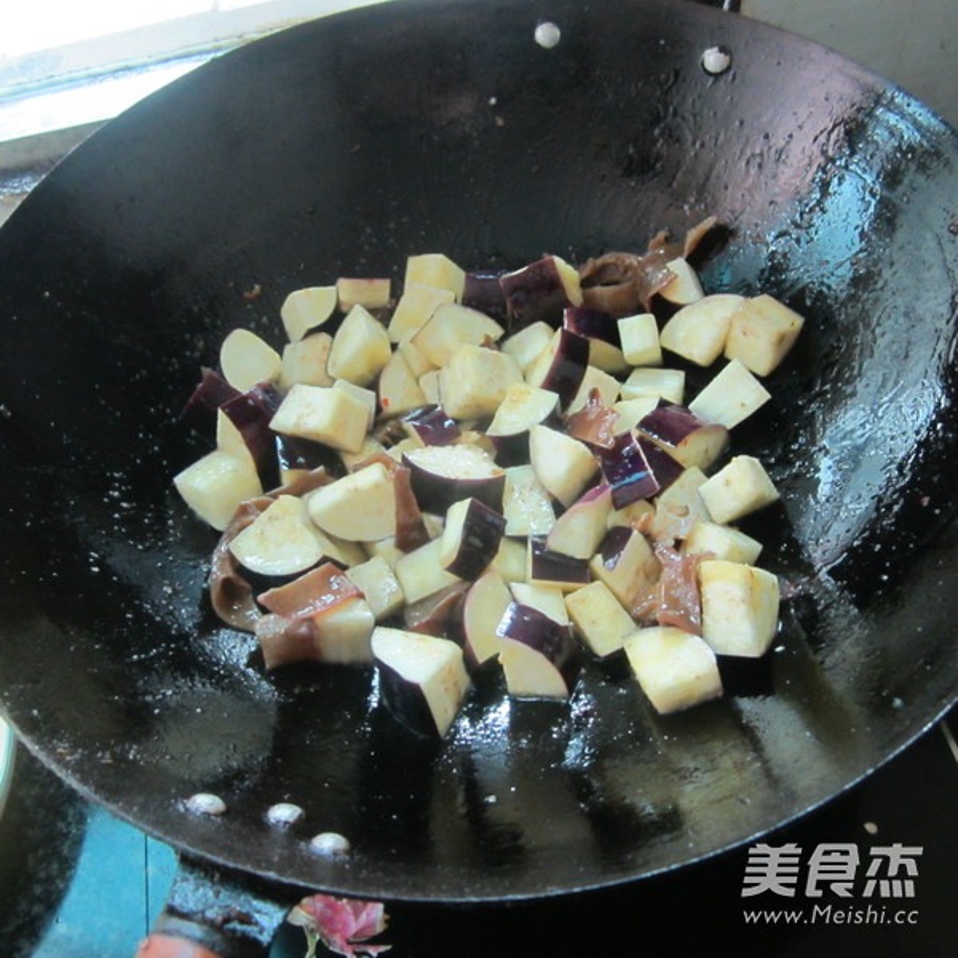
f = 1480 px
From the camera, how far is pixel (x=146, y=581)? Around 19.1in.
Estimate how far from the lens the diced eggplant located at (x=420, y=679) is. Looks like 17.6in.
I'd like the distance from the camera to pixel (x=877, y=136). Pixel (x=877, y=136) sits about 19.9in away.
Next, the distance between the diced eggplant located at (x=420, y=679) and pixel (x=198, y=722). Roughly 2.7in in a straight line.
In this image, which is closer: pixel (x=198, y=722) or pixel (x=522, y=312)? Looks like pixel (x=198, y=722).
